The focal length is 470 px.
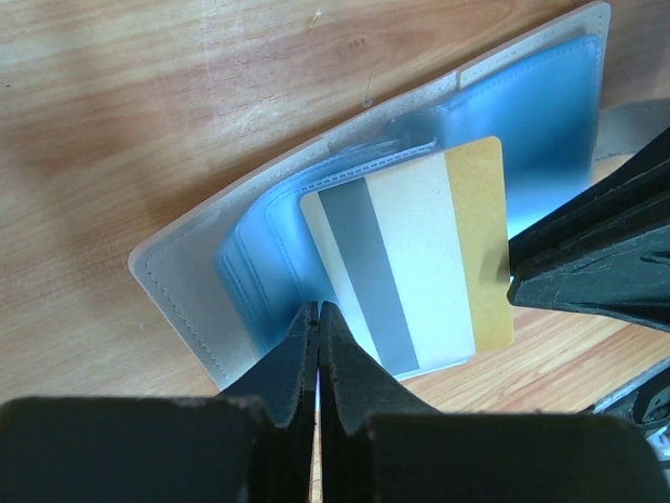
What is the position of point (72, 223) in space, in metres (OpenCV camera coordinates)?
(-0.062, -0.007, 0.108)

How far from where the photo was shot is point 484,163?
4.80 inches

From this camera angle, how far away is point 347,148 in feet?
0.420

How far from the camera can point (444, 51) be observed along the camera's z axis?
13.3 centimetres

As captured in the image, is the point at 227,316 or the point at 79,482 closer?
the point at 79,482

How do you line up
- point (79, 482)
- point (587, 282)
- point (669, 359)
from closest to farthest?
point (79, 482) < point (587, 282) < point (669, 359)

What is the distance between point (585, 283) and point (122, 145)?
12.7 centimetres

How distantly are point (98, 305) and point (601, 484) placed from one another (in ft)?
0.395

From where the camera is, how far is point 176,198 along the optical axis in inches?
4.60

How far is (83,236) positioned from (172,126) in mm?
34

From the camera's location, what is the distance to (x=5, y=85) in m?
0.090

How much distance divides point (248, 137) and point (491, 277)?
8.2 cm

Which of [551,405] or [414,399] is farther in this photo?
[551,405]

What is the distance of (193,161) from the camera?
11.5cm

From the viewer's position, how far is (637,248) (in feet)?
0.400

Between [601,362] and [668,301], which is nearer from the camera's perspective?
[668,301]

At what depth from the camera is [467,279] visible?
14.1 centimetres

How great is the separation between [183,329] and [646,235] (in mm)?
124

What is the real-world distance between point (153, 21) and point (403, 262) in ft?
0.284

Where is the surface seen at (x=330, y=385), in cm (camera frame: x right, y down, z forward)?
(-0.1, 2.4, 8.3)

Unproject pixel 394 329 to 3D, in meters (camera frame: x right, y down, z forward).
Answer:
(0.019, 0.025, 0.149)

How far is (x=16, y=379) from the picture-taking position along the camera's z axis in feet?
0.393

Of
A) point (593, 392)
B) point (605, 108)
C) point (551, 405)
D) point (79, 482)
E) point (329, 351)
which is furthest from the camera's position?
point (593, 392)
